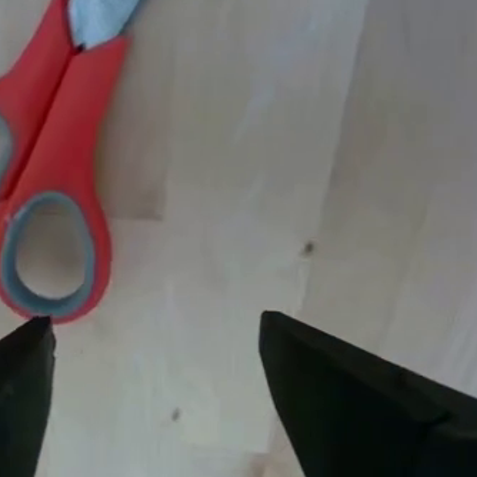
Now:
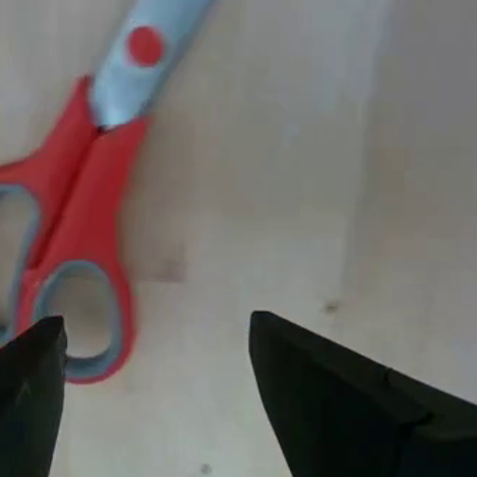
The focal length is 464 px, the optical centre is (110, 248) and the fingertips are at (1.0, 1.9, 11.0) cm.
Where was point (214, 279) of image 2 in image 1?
[192, 217]
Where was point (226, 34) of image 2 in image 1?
out of view
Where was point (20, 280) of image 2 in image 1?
out of view
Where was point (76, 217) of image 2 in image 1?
[49, 146]
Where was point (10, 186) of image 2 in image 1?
out of view
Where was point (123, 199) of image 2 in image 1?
[99, 129]
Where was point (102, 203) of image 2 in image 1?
[77, 130]
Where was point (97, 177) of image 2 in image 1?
[73, 101]
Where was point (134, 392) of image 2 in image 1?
[108, 332]
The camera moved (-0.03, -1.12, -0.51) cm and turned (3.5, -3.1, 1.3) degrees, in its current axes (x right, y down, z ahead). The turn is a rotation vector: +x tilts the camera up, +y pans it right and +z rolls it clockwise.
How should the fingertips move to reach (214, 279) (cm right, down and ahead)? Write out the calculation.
Same point in image 1: (192, 217)
Lens distortion: small
Without the rotation = (192, 217) rotated by (-3.5, 3.1, -1.3) degrees = (218, 243)
Shift in y = 243 − 279 = -36 px
Pixels from centre = 243 − 248 = -5 px
Depth = (focal length × move down − pixels from centre × move ahead) / shift = (464 × (-1.12) − (-5) × (-0.51)) / (-36) = (-519.68 − 2.55) / (-36) = -522.23 / (-36) = 14.5 cm
Right of the camera = (x − centre x) × depth / focal length = (214 − 110) × 14.5 / 464 = 3.2 cm
Down from the camera = (y − centre y) × depth / focal length = (279 − 248) × 14.5 / 464 = 1.0 cm
From the fingertips = (right, down, depth) − fingertips = (3.2, 1.0, 14.5) − (1.0, 1.9, 11.0) = (2.2, -0.9, 3.5) cm
Would the fingertips close on that exact spot? no
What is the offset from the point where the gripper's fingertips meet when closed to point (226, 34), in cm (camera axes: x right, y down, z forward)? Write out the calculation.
Same point in image 1: out of view, so can't triangulate
Estimated depth ≈ 11.6 cm
Right of the camera = (x − centre x) × depth / focal length = (226 − 110) × 11.6 / 464 = 2.9 cm
Down from the camera = (y − centre y) × depth / focal length = (34 − 248) × 11.6 / 464 = -5.4 cm
From the fingertips = (right, down, depth) − fingertips = (2.9, -5.4, 11.6) − (1.0, 1.9, 11.0) = (1.9, -7.3, 0.6) cm
Would the fingertips close on that exact spot? no
